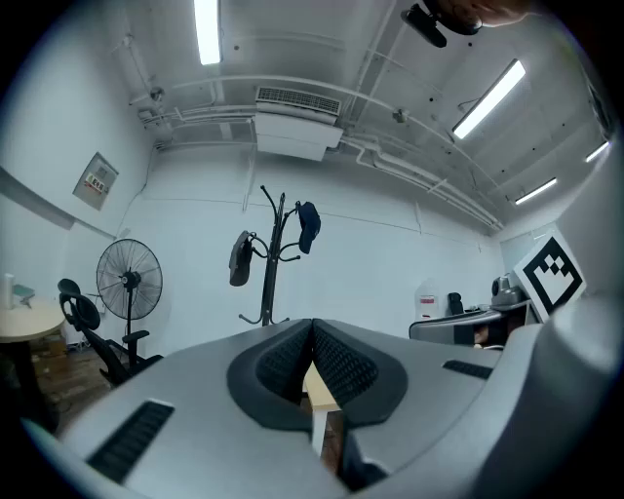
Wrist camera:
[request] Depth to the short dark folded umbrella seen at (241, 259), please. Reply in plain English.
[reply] From the viewpoint of this photo, the short dark folded umbrella seen at (241, 259) is 0.82 metres away.
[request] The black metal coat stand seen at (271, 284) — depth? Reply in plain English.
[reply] As far as I can tell, the black metal coat stand seen at (271, 284) is 0.72 metres from the camera.
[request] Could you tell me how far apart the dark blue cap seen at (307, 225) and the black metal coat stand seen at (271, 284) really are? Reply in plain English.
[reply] The distance from the dark blue cap seen at (307, 225) to the black metal coat stand seen at (271, 284) is 0.35 metres.
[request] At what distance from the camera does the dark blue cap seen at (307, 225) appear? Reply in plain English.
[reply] The z-distance from the camera to the dark blue cap seen at (307, 225) is 0.74 metres.
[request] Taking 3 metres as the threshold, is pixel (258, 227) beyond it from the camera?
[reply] No
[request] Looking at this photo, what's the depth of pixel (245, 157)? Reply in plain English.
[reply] Pixel (245, 157) sits 1.86 metres from the camera.
